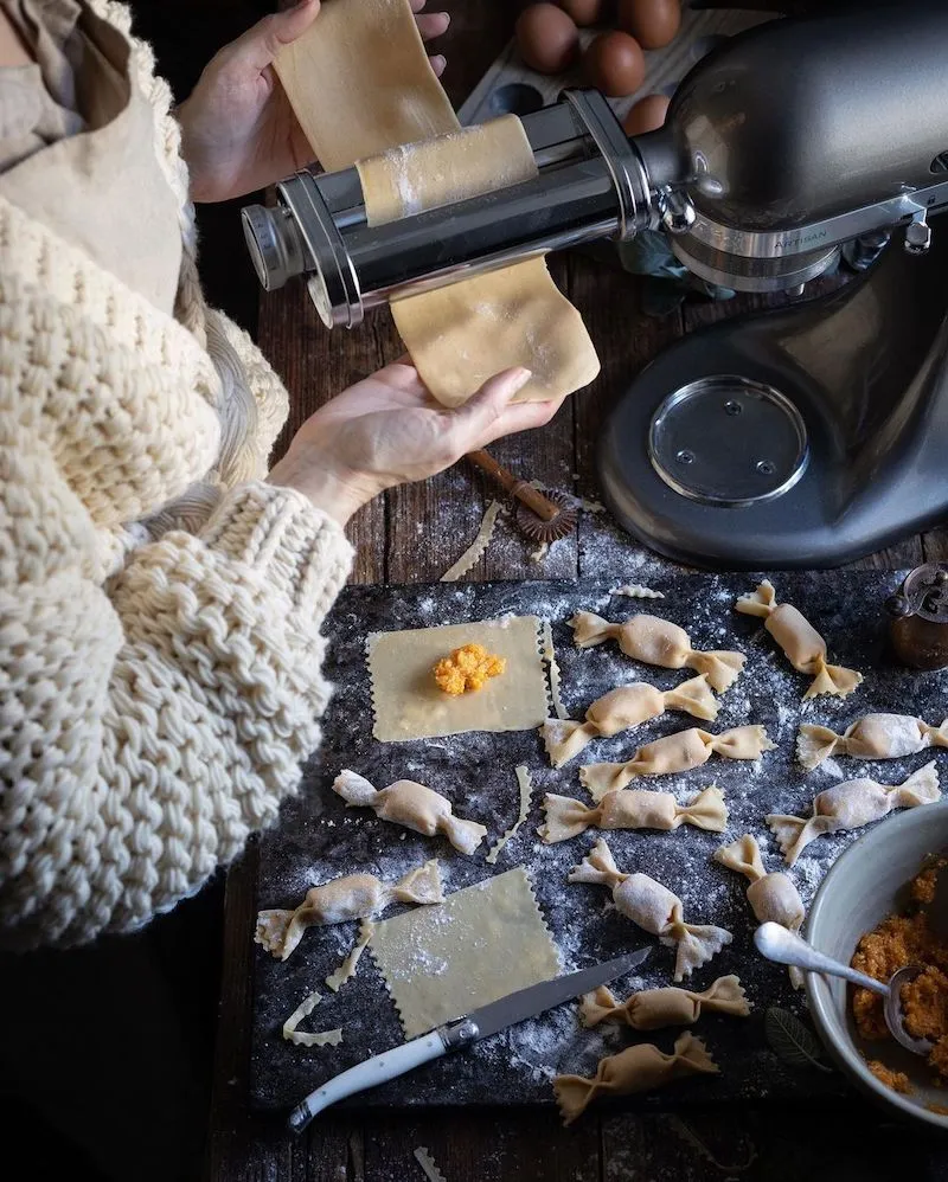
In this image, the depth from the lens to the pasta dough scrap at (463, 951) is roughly 44.6 inches.
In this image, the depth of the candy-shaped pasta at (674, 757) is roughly 46.8 inches.
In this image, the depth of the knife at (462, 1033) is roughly 42.7 inches.
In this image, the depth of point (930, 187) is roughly 42.2 inches.
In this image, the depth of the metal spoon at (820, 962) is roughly 39.1 inches.
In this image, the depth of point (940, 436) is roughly 50.3 inches.
